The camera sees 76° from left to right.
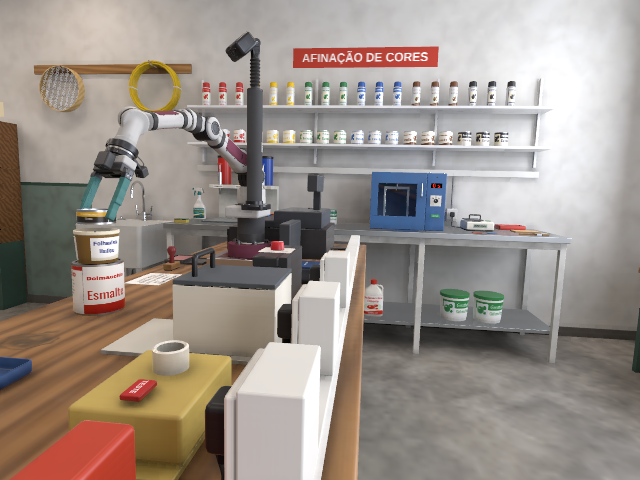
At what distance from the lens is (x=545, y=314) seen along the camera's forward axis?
136.28 inches

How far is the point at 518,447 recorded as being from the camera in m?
1.92

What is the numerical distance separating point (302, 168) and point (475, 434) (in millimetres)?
2376

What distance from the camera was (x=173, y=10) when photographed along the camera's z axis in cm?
352.5

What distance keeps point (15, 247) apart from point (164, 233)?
1.56 metres

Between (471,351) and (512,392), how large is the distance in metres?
0.62

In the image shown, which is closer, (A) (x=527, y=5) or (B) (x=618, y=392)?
(B) (x=618, y=392)

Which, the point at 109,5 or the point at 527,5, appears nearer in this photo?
the point at 527,5

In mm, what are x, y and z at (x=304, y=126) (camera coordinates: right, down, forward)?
(-134, -980, 3512)

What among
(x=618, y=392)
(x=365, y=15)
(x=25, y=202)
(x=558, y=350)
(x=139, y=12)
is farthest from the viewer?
(x=25, y=202)

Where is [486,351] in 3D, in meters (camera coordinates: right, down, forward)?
(1.257, 0.842, 3.072)

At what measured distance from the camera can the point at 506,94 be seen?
3170 millimetres

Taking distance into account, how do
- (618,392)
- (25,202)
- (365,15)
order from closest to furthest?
(618,392) → (365,15) → (25,202)

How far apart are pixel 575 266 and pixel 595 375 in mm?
1005

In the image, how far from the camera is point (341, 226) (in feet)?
10.38

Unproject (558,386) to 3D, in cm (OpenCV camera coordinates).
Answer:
(148.8, 91.4, 253.8)

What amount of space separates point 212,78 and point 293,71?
2.360 feet

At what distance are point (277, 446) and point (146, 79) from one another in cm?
400.8

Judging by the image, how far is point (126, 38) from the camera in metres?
3.60

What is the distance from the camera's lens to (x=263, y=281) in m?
0.66

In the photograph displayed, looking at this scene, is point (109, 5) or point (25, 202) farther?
point (25, 202)

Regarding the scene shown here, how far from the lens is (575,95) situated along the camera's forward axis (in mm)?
3233

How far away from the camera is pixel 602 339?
3.40 metres
